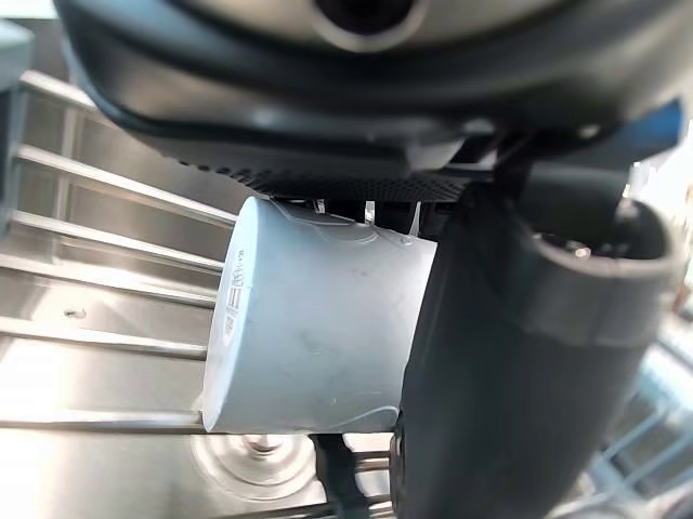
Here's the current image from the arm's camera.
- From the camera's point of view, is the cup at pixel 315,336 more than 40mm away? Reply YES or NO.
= YES
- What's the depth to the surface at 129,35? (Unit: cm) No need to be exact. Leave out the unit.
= 4
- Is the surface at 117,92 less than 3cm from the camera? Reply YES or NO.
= NO
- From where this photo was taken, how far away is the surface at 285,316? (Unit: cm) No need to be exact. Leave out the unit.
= 8
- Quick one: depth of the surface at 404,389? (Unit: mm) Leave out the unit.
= 72
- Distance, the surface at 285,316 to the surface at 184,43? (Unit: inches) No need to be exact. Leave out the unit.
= 2
